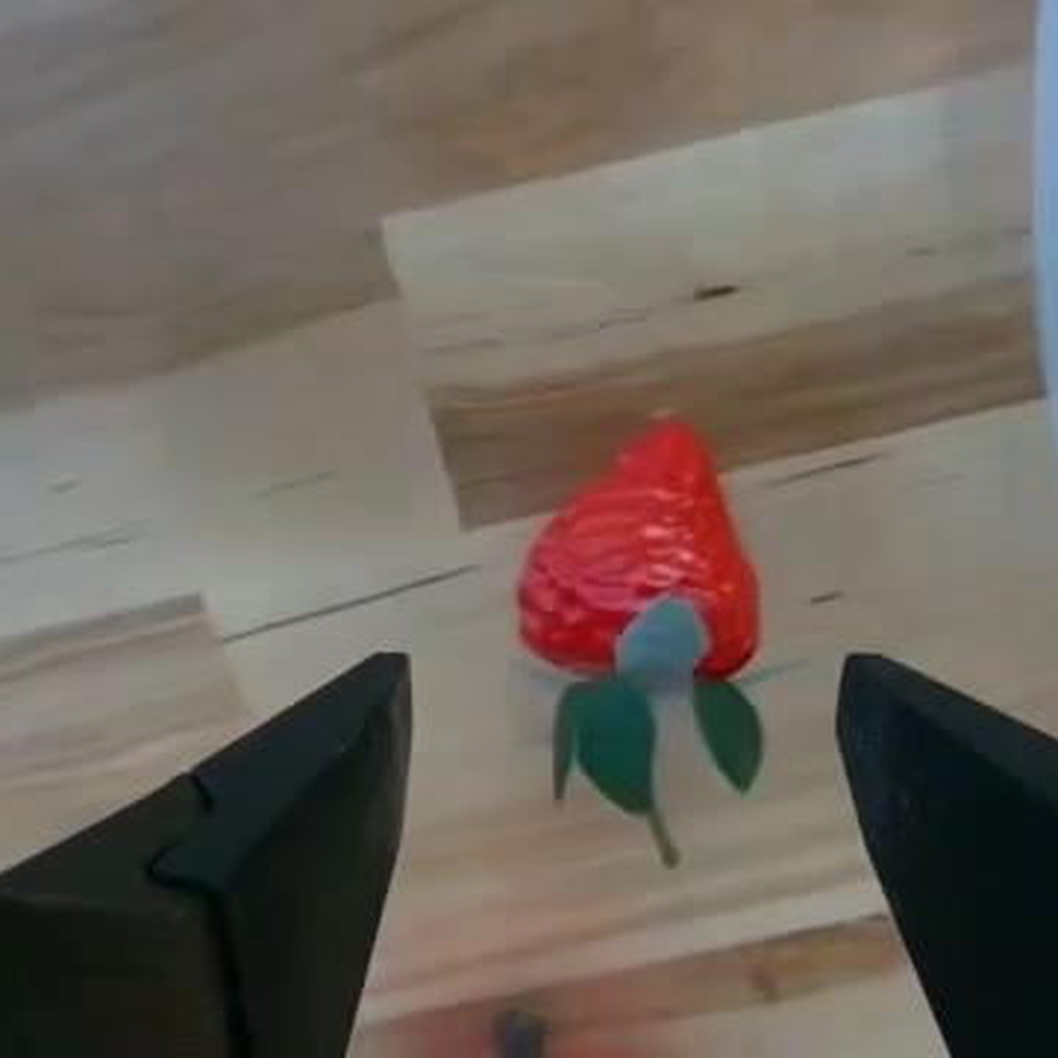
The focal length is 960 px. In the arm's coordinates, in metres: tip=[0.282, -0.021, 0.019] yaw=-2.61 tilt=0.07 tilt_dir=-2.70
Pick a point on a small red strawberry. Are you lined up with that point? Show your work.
Small red strawberry: at (639, 559)
Going straight down, the gripper lands at: (626, 630)
Error right in the picture ≈ 0.001 m
Error up in the picture ≈ 0.010 m
Picture right, in the arm's axes = (cos(yaw), sin(yaw)) = (cos(-2.61), sin(-2.61)) = (-0.862, -0.507)
Picture up, in the arm's axes = (-sin(yaw), cos(yaw)) = (0.507, -0.862)
Move = error right × picture right + error up × picture up = 0.001 × (-0.862, -0.507) + 0.010 × (0.507, -0.862) = (0.004, -0.009) m
Goal = tip + move = (0.282, -0.021) + (0.004, -0.009) = (0.286, -0.030) m
Distance to move = √(0.004² + (-0.009)²) = 0.010 m
Lined up (within 0.02 m)? 0.010 < 0.02, so yes
